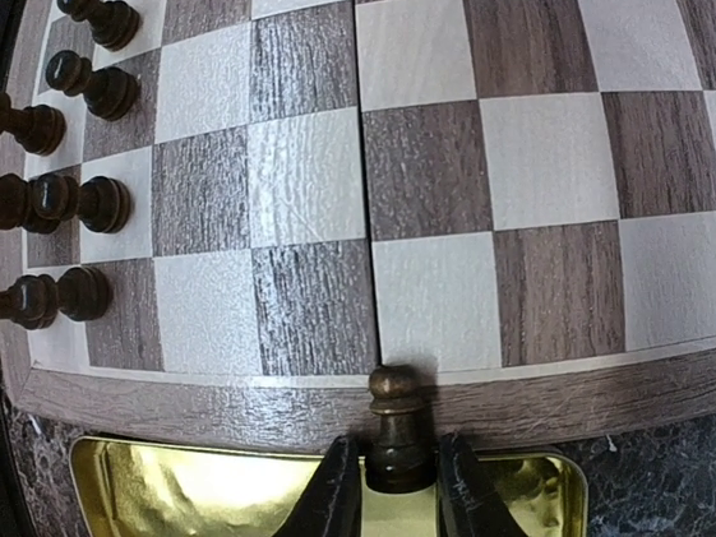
Aligning the fingers with the small pawn at column 38, row 128, as seen in the wrist camera, takes a vertical move of 0.072 metres up.
The gripper's remaining advance to be level with the small pawn at column 38, row 128 is 0.044 metres.
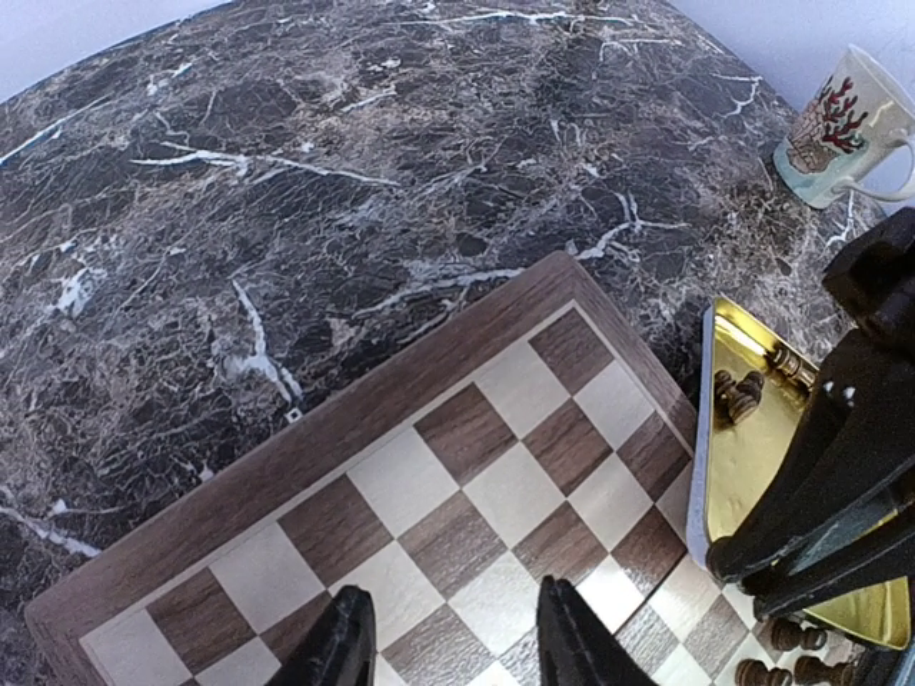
Aligning the fingers with the pawn at column 789, row 636, as seen in the wrist camera, takes a vertical move of 0.105 metres down.
The gripper's remaining advance to be level with the gold tray at column 748, row 450 is 0.108 metres.
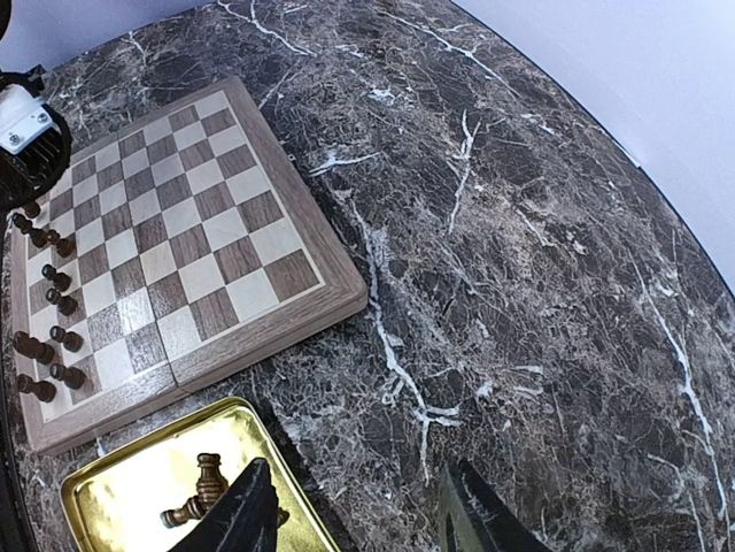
Aligning the fingers with the gold tray at column 116, row 497, as seen in the wrist camera, takes a vertical move of 0.148 metres down.
The gripper's remaining advance to be level with the gold tray at column 116, row 497 is 0.064 metres.
